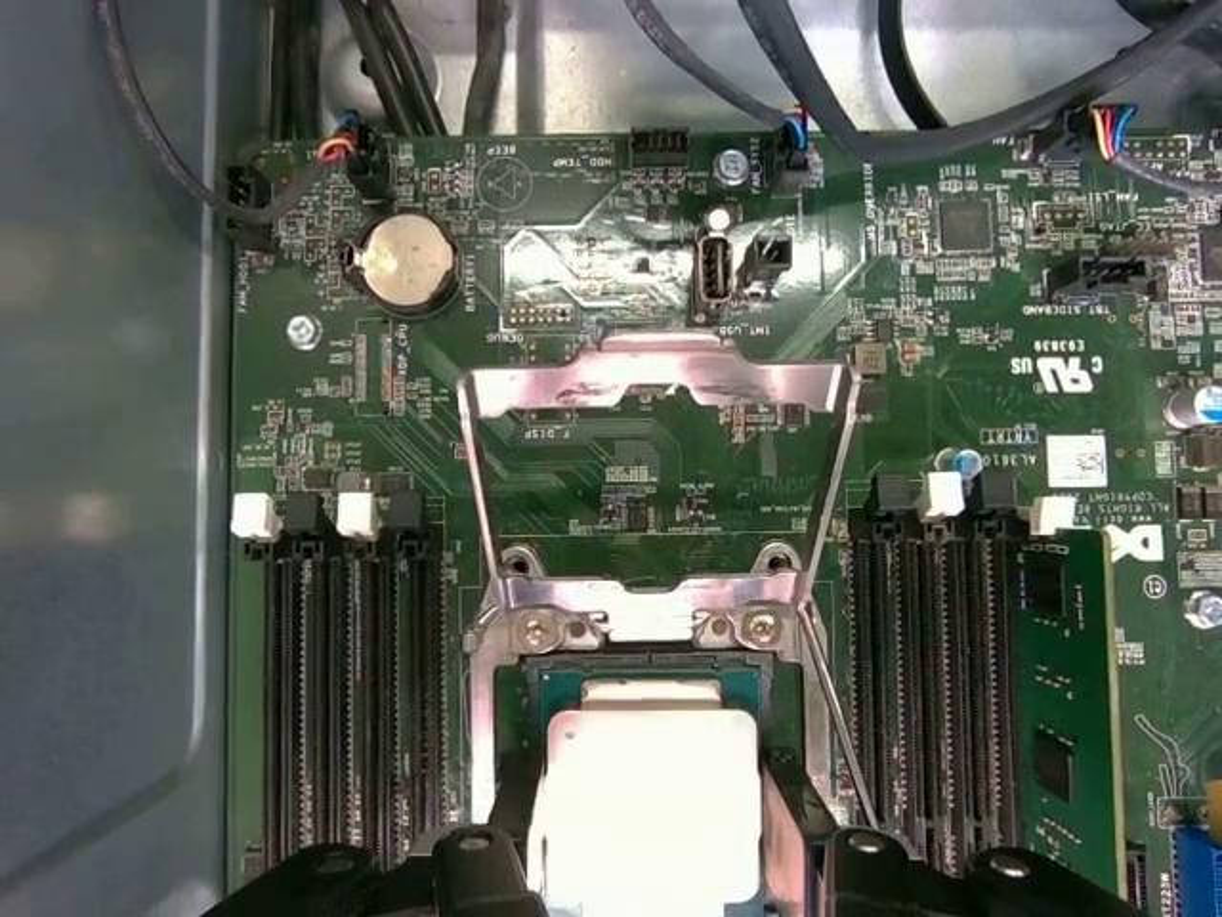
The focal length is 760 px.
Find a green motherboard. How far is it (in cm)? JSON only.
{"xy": [1020, 306], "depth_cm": 16.6}
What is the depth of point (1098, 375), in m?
0.165
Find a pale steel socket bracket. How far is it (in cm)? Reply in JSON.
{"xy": [537, 616], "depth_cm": 15.7}
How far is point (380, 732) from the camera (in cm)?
15.9
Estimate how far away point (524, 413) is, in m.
0.165
